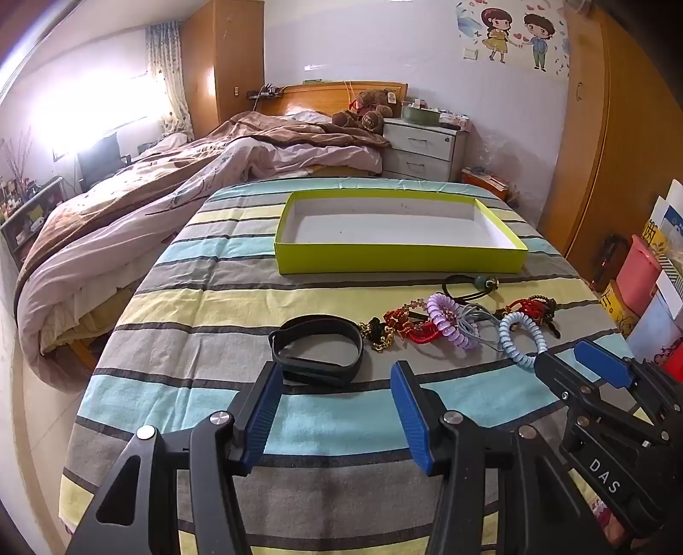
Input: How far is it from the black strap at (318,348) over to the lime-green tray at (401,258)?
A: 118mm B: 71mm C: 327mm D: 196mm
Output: A
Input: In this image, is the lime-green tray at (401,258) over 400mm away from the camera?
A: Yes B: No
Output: B
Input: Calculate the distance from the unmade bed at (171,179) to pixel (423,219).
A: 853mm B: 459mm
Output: A
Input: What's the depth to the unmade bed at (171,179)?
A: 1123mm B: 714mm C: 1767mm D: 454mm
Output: B
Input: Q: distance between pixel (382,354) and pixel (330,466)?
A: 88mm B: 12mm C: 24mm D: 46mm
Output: A
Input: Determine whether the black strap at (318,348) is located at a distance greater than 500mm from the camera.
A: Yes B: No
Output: B
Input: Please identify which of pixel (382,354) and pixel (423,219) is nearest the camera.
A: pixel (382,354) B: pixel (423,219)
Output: A
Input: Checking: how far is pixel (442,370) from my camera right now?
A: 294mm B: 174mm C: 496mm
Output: B
